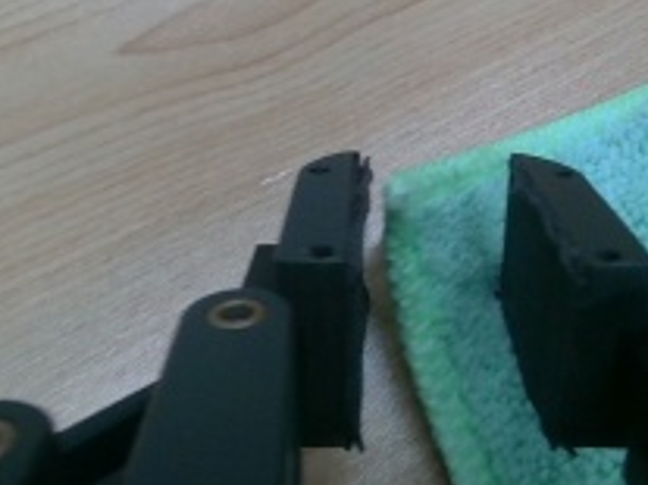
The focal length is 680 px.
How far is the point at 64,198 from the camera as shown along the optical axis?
0.382 feet

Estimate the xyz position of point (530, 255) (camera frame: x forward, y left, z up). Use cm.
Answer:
(8.5, -2.7, -0.2)

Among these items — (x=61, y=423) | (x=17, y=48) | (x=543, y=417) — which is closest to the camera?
(x=543, y=417)

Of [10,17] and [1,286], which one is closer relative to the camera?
[1,286]

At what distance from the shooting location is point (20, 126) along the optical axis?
0.12 meters

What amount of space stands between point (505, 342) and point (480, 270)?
0.01 m

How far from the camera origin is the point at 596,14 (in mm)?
138

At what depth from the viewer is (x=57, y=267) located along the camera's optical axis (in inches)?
4.40

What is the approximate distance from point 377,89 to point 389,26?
0.02 metres

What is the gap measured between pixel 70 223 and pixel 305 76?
0.160 feet

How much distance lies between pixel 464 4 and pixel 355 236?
0.07 meters

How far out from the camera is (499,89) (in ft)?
0.42

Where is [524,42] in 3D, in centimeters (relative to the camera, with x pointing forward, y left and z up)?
(13.4, -4.1, 4.1)

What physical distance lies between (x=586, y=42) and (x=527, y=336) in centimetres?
7.7

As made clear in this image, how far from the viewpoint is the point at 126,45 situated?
0.423ft

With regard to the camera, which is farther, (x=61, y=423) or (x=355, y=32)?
(x=355, y=32)

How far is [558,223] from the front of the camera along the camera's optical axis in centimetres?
7.9

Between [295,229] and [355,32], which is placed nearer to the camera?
[295,229]

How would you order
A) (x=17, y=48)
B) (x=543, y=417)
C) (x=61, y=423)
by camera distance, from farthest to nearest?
(x=17, y=48) > (x=61, y=423) > (x=543, y=417)

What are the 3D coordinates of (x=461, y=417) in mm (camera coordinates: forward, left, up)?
(98, -20, -25)

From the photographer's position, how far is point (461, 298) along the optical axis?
99 mm

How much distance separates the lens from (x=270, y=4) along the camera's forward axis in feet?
0.44
